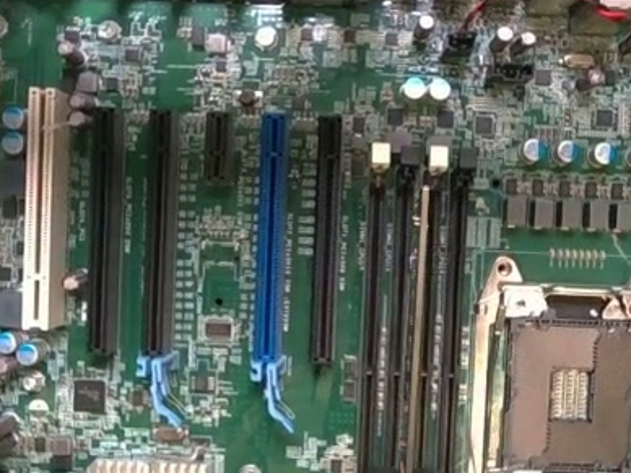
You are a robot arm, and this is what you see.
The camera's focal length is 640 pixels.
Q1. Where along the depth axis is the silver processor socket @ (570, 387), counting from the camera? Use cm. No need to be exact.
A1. approx. 24cm

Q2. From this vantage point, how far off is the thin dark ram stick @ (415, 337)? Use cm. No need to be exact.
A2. approx. 24cm

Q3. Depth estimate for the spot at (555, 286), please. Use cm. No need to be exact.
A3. approx. 24cm

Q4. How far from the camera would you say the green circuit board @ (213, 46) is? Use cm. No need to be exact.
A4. approx. 24cm

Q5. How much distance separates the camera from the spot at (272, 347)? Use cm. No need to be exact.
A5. approx. 23cm

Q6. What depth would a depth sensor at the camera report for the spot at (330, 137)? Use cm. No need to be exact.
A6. approx. 24cm

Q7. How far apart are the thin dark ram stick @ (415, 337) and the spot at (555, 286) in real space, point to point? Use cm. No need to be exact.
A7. approx. 6cm

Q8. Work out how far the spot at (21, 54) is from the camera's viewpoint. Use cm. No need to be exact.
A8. approx. 25cm

